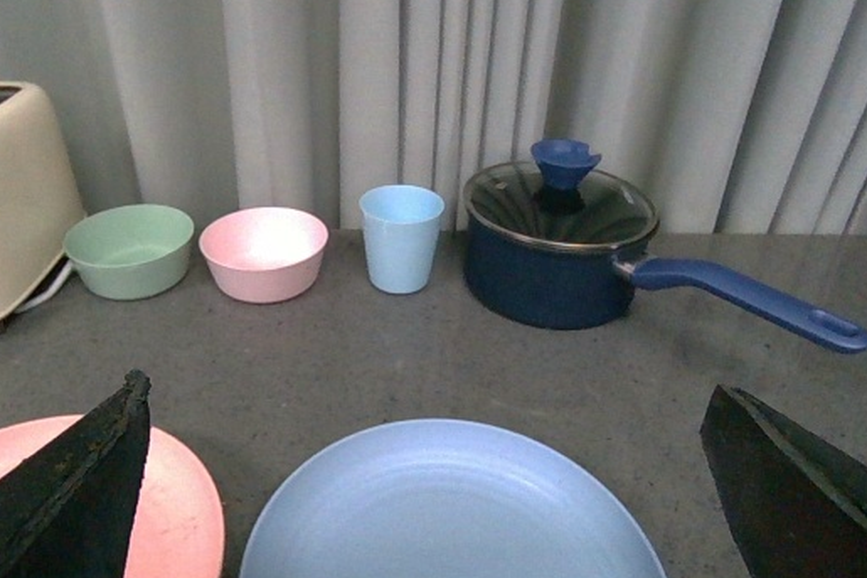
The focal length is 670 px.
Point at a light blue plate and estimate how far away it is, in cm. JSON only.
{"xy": [458, 551], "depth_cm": 38.2}
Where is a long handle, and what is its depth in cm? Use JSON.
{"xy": [744, 302], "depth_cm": 45.4}
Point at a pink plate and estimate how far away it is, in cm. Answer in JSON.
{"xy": [177, 518], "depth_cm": 38.2}
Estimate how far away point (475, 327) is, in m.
0.579
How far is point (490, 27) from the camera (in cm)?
61.3
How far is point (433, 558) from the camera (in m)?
0.378
